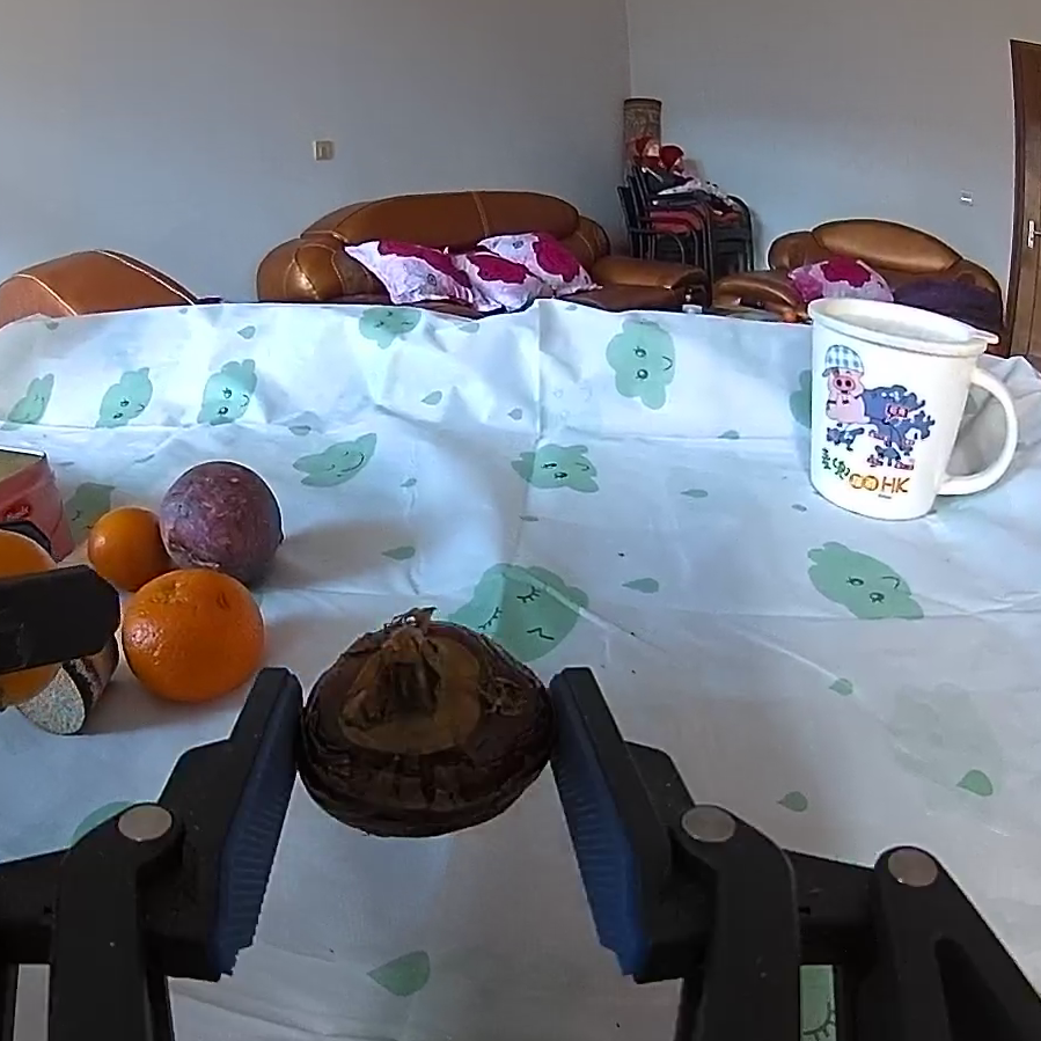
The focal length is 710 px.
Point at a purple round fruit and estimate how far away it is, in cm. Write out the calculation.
Position in the image: (221, 518)
Opposite edges: (161, 503), (282, 534)
Size in the image = sqrt((282 - 161)^2 + (534 - 503)^2) = 125 px
Real size ≈ 5.0 cm
Distance = focal length * real size / size in the image = 710 * 5.0 / 125 = 28.4 cm
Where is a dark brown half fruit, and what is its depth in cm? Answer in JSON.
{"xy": [426, 727], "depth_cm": 10.3}
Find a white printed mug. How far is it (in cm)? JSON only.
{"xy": [896, 372], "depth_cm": 27.1}
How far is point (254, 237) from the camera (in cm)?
277.8
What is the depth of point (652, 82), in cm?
400.7
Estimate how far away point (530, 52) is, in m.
3.465
